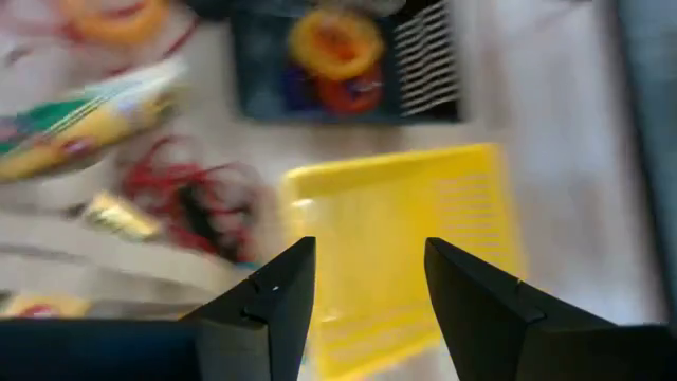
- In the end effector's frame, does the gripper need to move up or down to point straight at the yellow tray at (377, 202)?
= down
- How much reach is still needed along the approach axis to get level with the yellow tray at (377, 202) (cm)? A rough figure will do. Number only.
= 14
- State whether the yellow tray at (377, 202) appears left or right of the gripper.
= right
